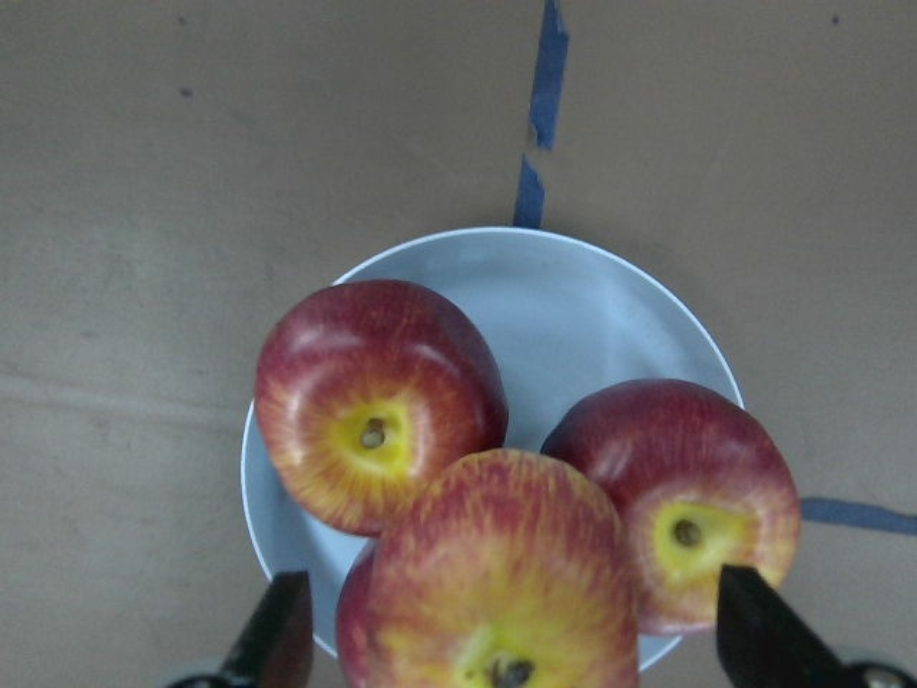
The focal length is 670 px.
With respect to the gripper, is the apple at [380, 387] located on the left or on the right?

Left

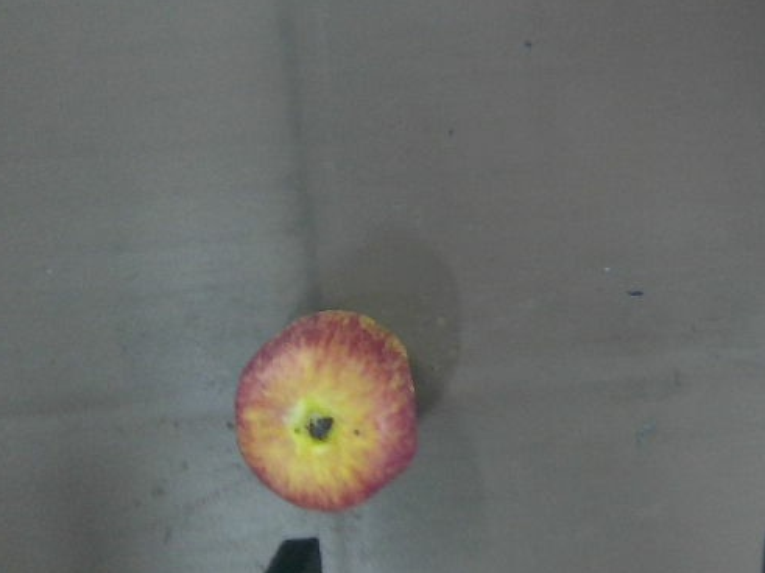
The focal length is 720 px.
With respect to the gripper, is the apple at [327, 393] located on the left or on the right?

Left

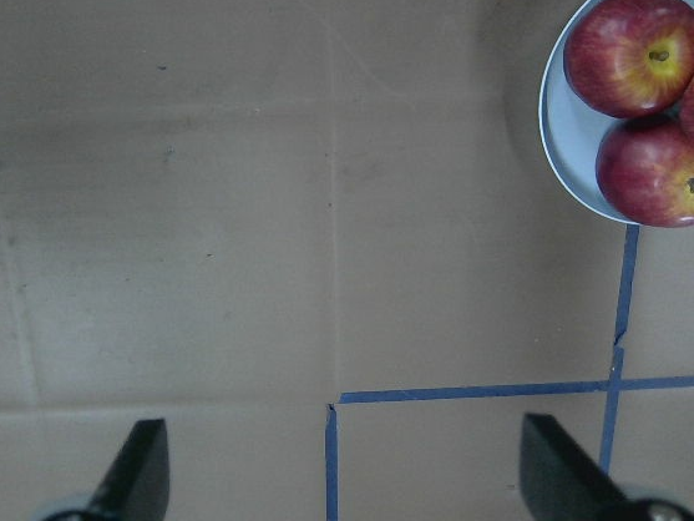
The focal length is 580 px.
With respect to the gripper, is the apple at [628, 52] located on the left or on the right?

Right

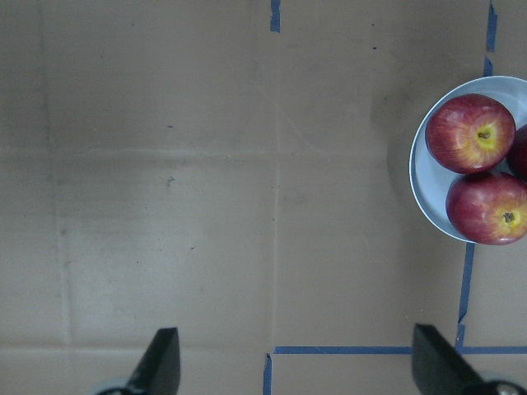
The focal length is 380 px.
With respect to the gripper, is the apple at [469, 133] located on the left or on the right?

Right

